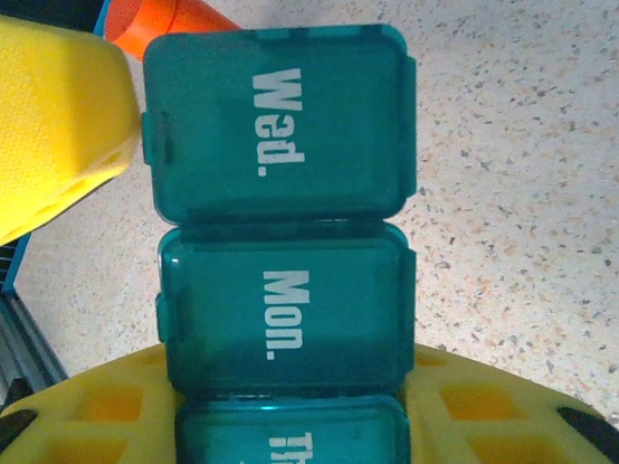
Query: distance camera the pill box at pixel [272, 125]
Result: 6.3 centimetres.
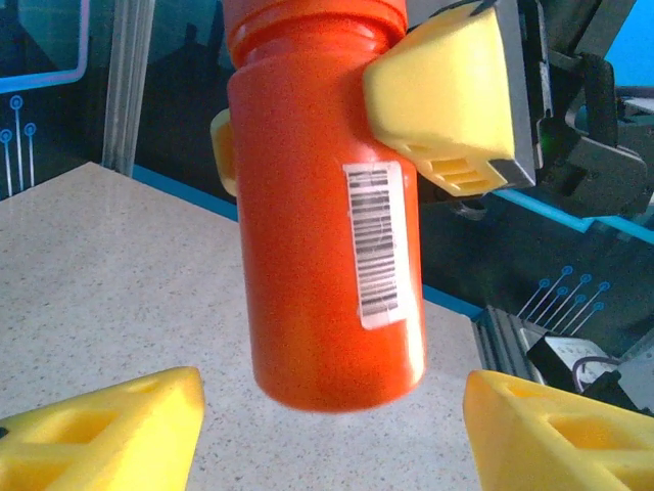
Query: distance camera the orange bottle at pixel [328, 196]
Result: 9.1 centimetres.
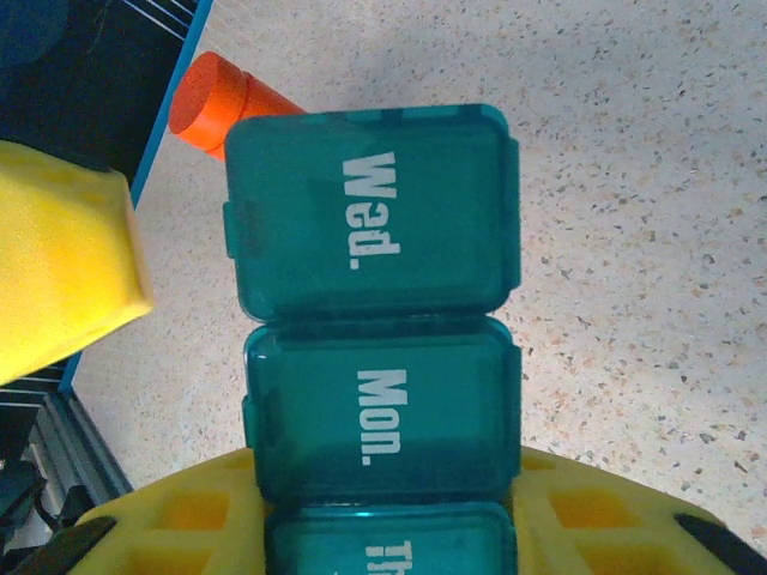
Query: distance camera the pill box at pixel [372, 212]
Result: 6.3 centimetres.
